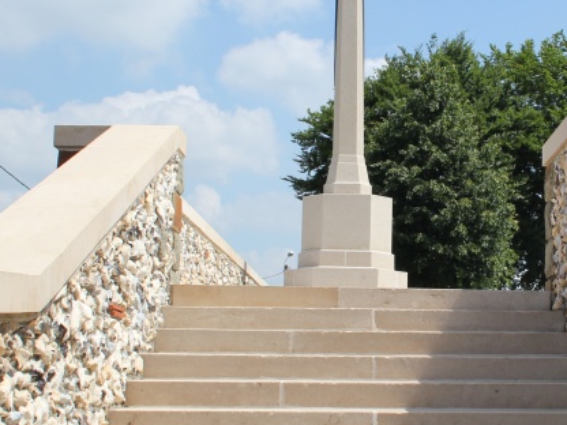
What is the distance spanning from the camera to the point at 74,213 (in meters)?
4.29

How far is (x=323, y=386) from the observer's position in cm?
469

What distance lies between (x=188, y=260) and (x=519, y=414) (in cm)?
321

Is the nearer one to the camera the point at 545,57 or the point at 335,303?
the point at 335,303

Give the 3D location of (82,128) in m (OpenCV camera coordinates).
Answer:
(-1.18, -0.50, 6.30)

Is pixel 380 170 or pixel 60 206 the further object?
pixel 380 170

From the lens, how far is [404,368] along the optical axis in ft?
16.1

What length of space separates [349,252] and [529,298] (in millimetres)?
2540

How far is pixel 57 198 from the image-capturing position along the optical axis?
4.48 metres

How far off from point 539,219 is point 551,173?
49.4 ft

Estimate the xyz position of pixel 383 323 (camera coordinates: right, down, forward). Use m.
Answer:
(0.55, 0.61, 5.51)

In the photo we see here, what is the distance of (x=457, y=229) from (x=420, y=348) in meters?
11.0

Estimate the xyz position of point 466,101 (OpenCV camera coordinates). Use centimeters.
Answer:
(354, -216, 1935)

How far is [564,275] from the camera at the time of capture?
5.43 metres

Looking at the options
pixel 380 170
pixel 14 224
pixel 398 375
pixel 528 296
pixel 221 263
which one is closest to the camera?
pixel 14 224

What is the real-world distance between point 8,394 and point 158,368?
157 cm

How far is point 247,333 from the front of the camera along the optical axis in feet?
17.3

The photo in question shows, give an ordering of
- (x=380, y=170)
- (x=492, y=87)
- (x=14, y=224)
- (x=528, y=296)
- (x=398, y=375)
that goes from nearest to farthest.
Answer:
(x=14, y=224) < (x=398, y=375) < (x=528, y=296) < (x=380, y=170) < (x=492, y=87)

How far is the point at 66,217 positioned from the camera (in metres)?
4.23

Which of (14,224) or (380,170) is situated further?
(380,170)

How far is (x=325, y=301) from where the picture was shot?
585cm

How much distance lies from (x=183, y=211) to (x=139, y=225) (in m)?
1.33

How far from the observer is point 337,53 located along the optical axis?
28.0ft
